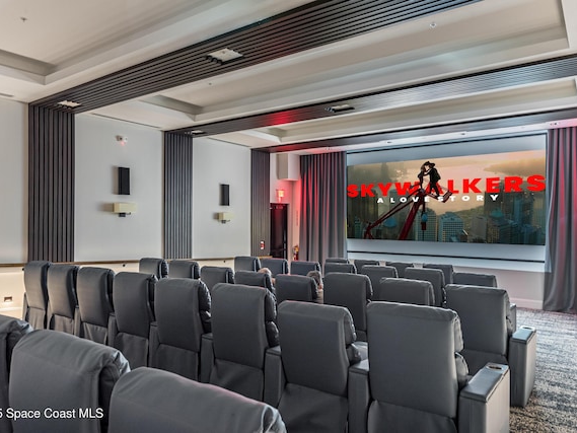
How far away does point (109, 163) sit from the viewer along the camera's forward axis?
7.74 m

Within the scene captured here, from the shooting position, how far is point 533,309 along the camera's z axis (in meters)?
8.21

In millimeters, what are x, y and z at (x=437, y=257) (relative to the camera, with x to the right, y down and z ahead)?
(3396, 924, 9660)

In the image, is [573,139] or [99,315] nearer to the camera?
[99,315]

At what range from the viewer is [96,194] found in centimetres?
755

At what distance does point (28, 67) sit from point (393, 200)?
25.4 feet

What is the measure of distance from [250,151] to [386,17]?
710 centimetres

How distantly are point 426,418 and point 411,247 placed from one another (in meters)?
8.01

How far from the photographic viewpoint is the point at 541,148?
8428 millimetres

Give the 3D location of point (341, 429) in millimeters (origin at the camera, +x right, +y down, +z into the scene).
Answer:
(327, 1320, 2630)

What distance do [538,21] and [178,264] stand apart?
500cm

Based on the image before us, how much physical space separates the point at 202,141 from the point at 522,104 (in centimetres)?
627

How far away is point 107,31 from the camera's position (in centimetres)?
466

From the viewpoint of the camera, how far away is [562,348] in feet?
18.0

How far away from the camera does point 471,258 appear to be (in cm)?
923

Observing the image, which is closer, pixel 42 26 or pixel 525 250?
pixel 42 26

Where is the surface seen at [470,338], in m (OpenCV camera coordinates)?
(1.57, 1.05, 3.66)

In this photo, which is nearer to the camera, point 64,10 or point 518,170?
point 64,10

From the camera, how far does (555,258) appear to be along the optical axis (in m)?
8.05

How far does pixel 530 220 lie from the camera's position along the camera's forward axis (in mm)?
8444

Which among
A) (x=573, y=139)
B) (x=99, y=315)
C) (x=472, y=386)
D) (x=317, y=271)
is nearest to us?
(x=472, y=386)

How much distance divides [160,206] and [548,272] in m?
7.70

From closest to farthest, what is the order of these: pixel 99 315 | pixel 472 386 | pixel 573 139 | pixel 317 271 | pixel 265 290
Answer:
pixel 472 386, pixel 265 290, pixel 99 315, pixel 317 271, pixel 573 139
